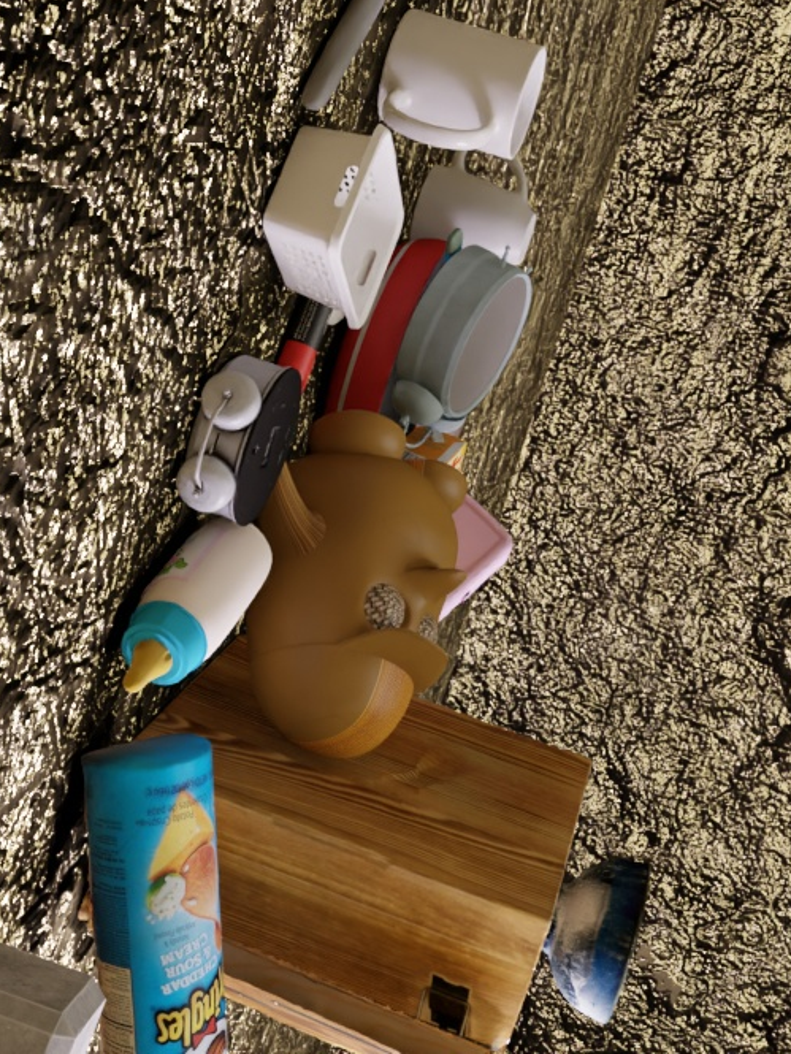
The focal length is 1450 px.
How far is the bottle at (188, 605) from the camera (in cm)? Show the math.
Opposite edges: (257, 527), (123, 686)
Actual span ≈ 11.5 cm
Apparent span = √((257 - 123)² + (686 - 527)²) = 208 px
Depth = focal length × actual span / apparent span = 1450 × 11.5 / 208 = 80.2 cm
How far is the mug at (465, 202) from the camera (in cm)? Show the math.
Opposite edges: (421, 187), (536, 219)
Actual span ≈ 9.7 cm
Apparent span = √((536 - 421)² + (219 - 187)²) = 119 px
Depth = focal length × actual span / apparent span = 1450 × 9.7 / 119 = 118.2 cm
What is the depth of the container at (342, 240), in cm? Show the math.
Opposite edges: (351, 132), (351, 327)
Actual span ≈ 11.2 cm
Apparent span = 327 - 132 = 195 px
Depth = focal length × actual span / apparent span = 1450 × 11.2 / 195 = 83.3 cm
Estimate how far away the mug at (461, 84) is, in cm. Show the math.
Opposite edges: (383, 65), (534, 110)
Actual span ≈ 10.1 cm
Apparent span = √((534 - 383)² + (110 - 65)²) = 158 px
Depth = focal length × actual span / apparent span = 1450 × 10.1 / 158 = 92.7 cm
